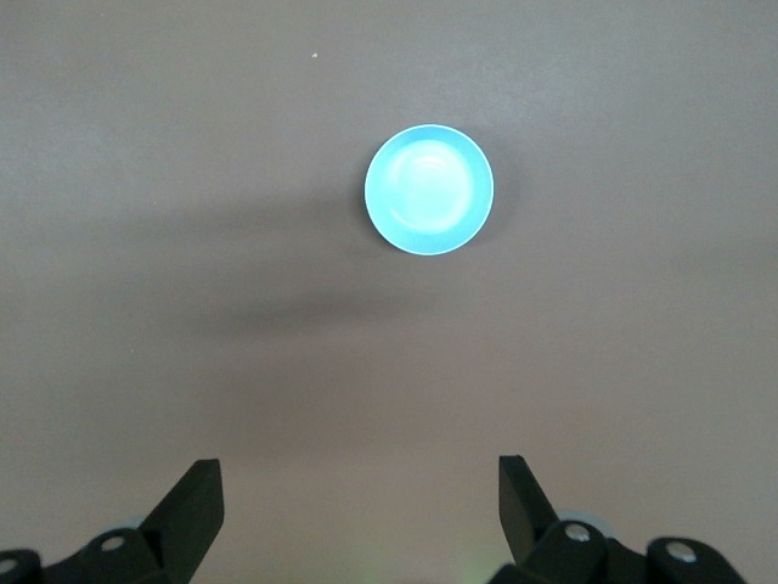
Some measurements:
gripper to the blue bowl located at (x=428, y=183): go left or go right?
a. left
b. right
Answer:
b. right
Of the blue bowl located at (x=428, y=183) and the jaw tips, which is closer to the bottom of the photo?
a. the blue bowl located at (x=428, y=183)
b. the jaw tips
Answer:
b. the jaw tips
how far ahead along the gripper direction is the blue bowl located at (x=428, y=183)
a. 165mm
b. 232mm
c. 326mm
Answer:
c. 326mm
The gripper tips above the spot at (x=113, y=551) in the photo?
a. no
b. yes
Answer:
b. yes
